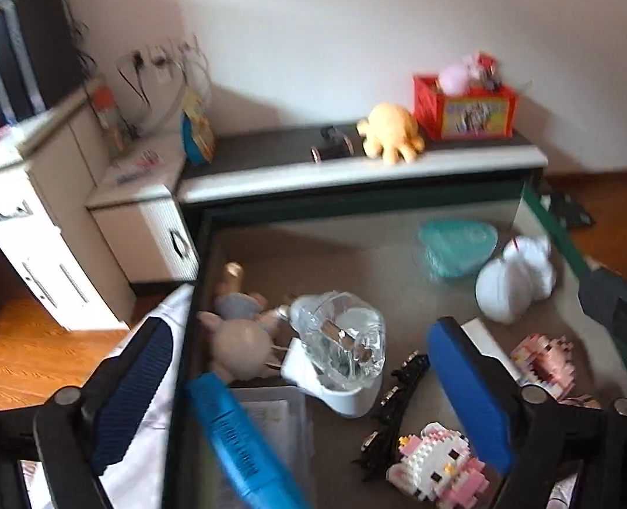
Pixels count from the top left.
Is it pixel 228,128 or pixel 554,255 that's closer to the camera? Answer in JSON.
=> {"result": "pixel 554,255"}
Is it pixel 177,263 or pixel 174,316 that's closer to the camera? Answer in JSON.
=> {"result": "pixel 174,316"}
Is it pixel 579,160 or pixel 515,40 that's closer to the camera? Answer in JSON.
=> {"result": "pixel 515,40"}
